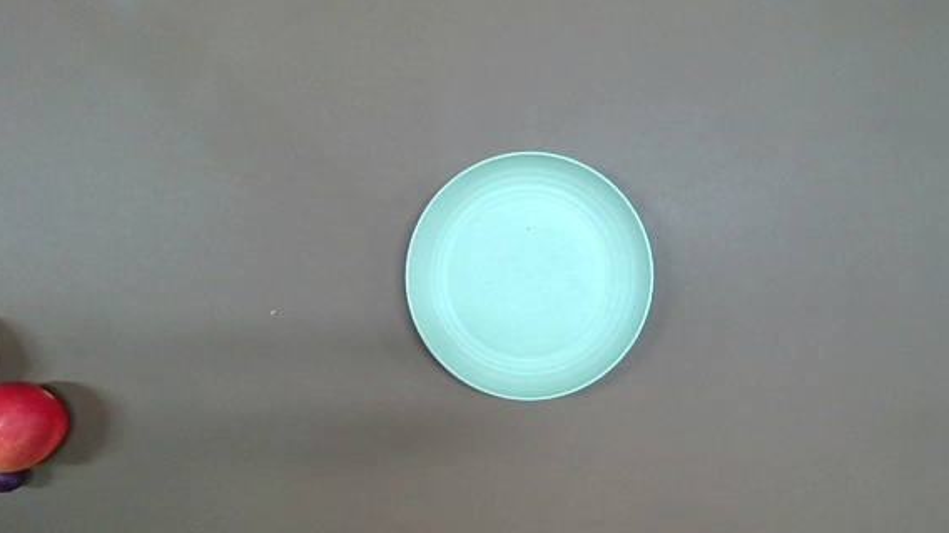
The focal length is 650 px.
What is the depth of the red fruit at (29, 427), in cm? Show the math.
True span ≈ 7.4 cm
Opposite edges: (29, 383), (29, 467)
Apparent span = 467 - 383 = 84 px
Distance from the camera = focal length × true span / apparent span = 650 × 7.4 / 84 = 57.3 cm
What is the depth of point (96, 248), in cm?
59.7
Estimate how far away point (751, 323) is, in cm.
61.6
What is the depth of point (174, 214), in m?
0.595
